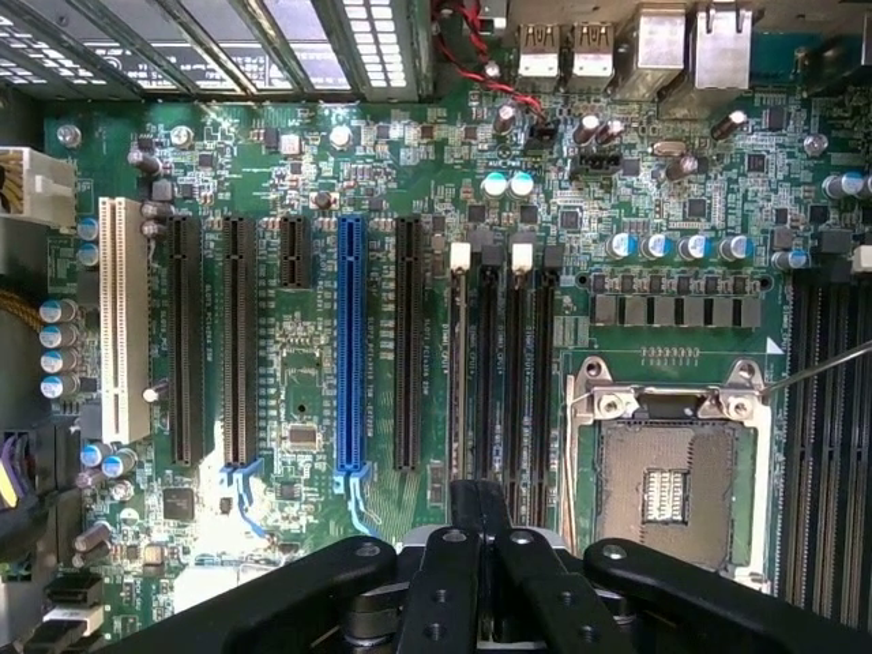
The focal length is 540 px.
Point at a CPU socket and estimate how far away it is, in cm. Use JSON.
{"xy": [668, 478], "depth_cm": 19.6}
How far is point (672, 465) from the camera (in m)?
0.195
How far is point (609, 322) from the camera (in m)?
0.190
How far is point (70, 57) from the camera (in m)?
0.163
